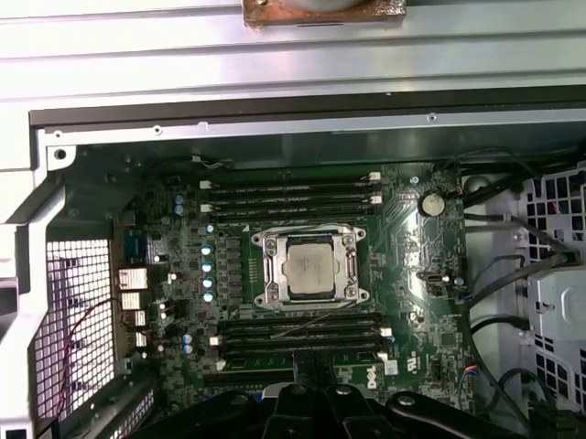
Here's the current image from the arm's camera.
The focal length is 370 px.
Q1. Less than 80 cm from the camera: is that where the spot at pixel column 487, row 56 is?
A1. yes

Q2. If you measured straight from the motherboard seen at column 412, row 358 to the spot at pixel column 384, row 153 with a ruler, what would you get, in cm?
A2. 18.5 cm

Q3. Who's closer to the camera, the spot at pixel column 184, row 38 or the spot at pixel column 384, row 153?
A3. the spot at pixel column 384, row 153

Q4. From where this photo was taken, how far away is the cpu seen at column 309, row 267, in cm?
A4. 32.0 cm

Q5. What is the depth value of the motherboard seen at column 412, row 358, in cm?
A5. 32.7 cm

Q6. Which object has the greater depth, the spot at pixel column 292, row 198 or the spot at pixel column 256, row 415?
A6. the spot at pixel column 292, row 198

